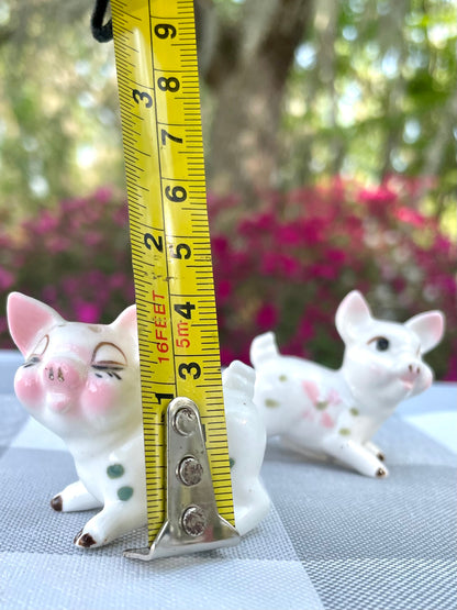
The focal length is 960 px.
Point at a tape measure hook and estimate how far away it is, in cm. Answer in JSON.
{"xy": [188, 491], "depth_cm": 15.1}
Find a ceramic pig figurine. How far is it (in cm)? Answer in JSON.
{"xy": [111, 416], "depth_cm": 16.5}
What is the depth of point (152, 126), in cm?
15.6
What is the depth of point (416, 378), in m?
0.221
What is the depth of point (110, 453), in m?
0.169
